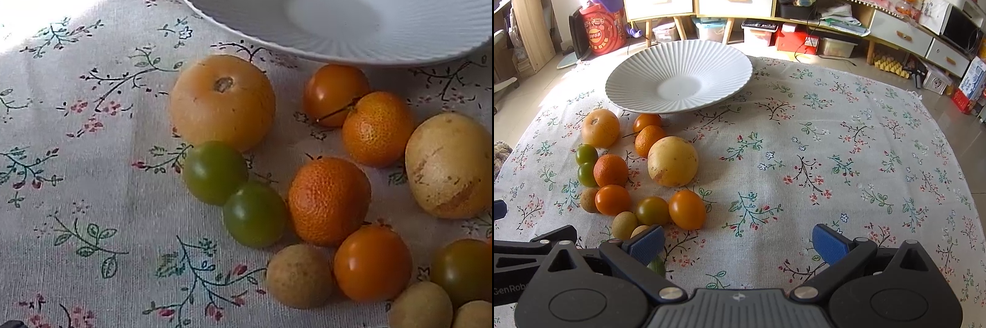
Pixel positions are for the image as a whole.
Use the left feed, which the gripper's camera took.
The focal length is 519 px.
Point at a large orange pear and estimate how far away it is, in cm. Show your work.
Location: (223, 102)
Edge pixels: (170, 93), (275, 109)
Span in the image = √((275 − 170)² + (109 − 93)²) = 106 px
Physical span ≈ 5.0 cm
Depth = focal length × physical span / span in the image = 519 × 5.0 / 106 = 24.5 cm
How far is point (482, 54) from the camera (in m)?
0.29
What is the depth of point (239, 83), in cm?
23.4
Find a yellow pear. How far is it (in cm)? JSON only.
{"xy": [452, 164], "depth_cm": 20.0}
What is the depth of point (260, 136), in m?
0.24
